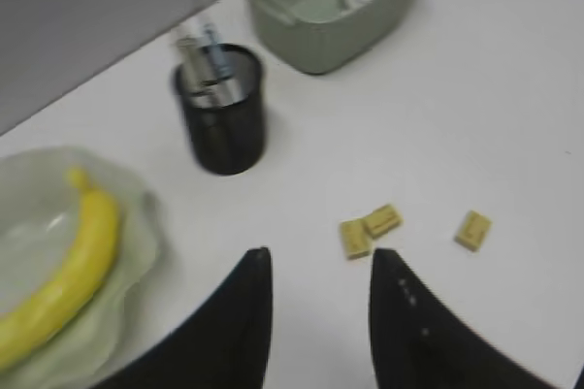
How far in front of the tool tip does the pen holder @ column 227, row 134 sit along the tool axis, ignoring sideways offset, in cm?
The pen holder @ column 227, row 134 is 31 centimetres ahead.
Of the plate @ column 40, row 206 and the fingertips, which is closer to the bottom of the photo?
The fingertips are closer to the bottom edge than the plate @ column 40, row 206.
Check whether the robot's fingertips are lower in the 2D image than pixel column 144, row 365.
No.
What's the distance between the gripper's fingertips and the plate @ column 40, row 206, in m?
0.41 metres, roughly.
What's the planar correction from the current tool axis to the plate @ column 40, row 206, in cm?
Shift 25 centimetres left and 13 centimetres down.
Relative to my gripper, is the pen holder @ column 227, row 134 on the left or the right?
Pretty sure it's left.
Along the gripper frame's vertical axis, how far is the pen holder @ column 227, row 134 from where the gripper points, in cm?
The gripper should go 6 centimetres down.
